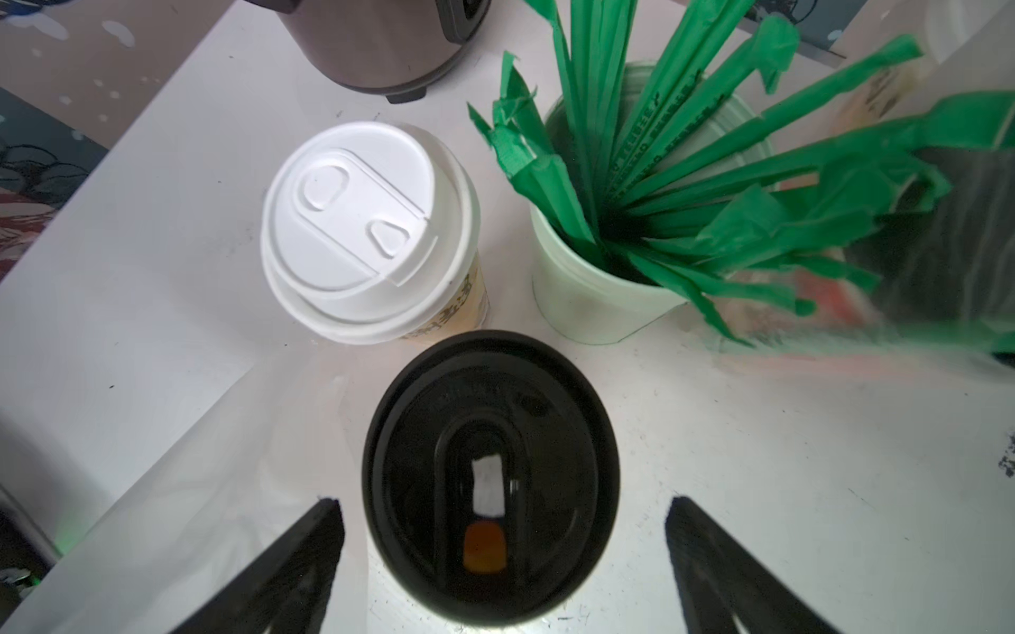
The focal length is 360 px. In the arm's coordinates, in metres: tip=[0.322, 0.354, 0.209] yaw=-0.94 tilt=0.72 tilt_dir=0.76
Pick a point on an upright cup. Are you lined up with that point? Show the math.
Upright cup: at (489, 428)
Going straight down, the gripper lands at: (512, 502)
Offset right in the picture ≈ -0.007 m
Offset up in the picture ≈ 0.020 m
Picture right, in the arm's axes = (cos(yaw), sin(yaw)) = (cos(-0.94), sin(-0.94)) = (0.590, -0.808)
Picture up, in the arm's axes = (-sin(yaw), cos(yaw)) = (0.808, 0.590)
Move = offset right × picture right + offset up × picture up = -0.007 × (0.590, -0.808) + 0.020 × (0.808, 0.590) = (0.012, 0.017) m
Goal = tip + move = (0.322, 0.354) + (0.012, 0.017) = (0.334, 0.371) m
Length of the move = √(0.012² + 0.017²) = 0.021 m
Lined up (within 0.02 m)? 0.021 ≥ 0.02, so no
